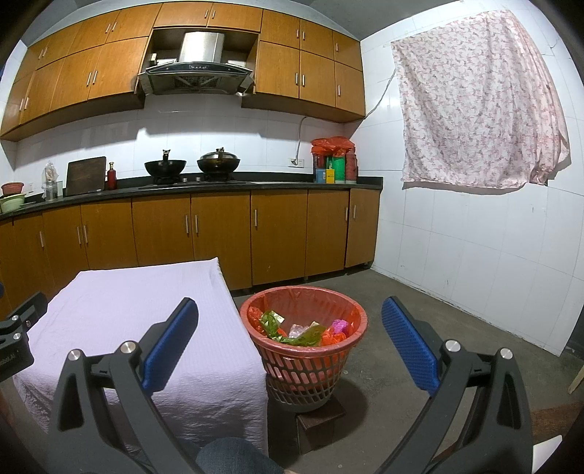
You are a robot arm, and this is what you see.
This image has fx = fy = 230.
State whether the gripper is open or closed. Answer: Open
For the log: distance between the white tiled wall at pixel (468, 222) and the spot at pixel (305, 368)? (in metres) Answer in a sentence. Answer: As the crow flies, the white tiled wall at pixel (468, 222) to the spot at pixel (305, 368) is 1.43 m.
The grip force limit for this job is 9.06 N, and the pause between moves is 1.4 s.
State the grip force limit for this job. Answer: The grip force limit is 9.06 N.
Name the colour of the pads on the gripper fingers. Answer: Blue
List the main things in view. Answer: There are wooden cabinets, a range hood, two dark pans, a dark countertop, a cloth-covered table, a basket of colourful items and a floral cloth on the wall.
